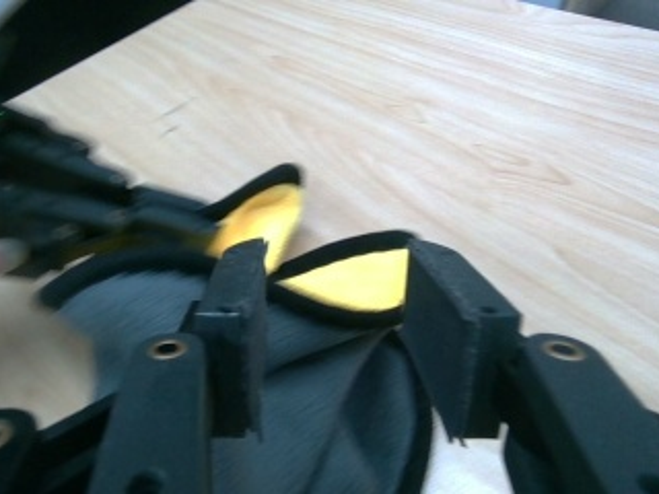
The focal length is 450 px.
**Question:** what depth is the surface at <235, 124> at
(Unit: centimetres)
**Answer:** 33.0 centimetres from the camera.

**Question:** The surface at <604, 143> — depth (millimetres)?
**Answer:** Roughly 286 millimetres.

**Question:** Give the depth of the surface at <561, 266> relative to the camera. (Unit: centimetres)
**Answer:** Approximately 23.5 centimetres.

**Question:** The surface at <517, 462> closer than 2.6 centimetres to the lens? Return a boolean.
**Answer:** False

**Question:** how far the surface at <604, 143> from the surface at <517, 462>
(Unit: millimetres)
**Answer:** About 279 millimetres.

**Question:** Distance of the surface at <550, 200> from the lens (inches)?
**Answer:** It's roughly 10.3 inches from the lens.

